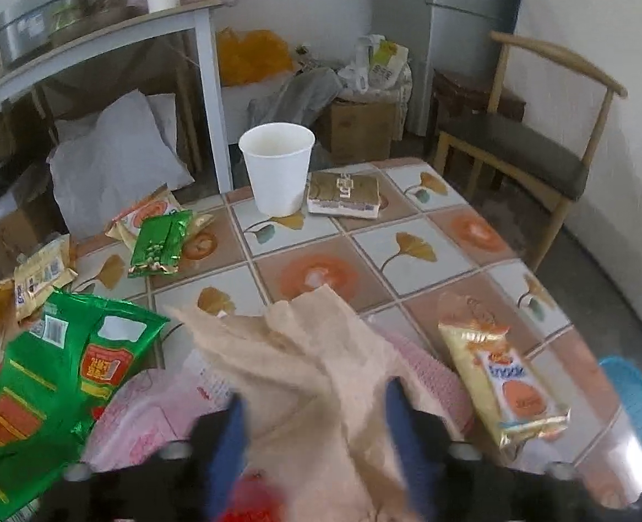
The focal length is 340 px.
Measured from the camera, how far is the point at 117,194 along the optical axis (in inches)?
43.14

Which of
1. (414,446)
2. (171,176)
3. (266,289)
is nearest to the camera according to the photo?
(414,446)

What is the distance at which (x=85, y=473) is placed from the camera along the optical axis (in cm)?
5.5

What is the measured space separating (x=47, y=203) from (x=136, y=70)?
78.4 cm

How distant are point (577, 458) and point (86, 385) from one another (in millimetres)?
369

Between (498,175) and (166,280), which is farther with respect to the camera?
(498,175)

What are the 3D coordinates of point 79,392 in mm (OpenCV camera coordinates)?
(-181, 91, 193)

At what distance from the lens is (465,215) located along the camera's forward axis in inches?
14.52

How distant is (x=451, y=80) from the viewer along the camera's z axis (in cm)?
108.6

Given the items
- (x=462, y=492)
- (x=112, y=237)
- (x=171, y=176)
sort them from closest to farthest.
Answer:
(x=462, y=492), (x=112, y=237), (x=171, y=176)

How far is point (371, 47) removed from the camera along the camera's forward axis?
1532mm

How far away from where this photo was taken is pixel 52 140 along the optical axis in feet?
3.221

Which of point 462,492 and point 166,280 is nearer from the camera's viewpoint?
point 462,492

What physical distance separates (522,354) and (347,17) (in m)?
1.989

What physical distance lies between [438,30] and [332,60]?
566 millimetres

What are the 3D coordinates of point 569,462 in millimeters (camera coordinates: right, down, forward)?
(180, 134, 162)

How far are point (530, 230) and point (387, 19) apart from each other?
4.188ft

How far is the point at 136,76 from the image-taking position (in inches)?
50.16

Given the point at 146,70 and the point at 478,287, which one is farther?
the point at 146,70

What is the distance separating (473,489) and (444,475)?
0.010m

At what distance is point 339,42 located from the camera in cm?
166.8

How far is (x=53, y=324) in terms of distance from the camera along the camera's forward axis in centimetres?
22.3

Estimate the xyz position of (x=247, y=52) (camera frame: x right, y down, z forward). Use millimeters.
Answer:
(-326, -974, 1334)
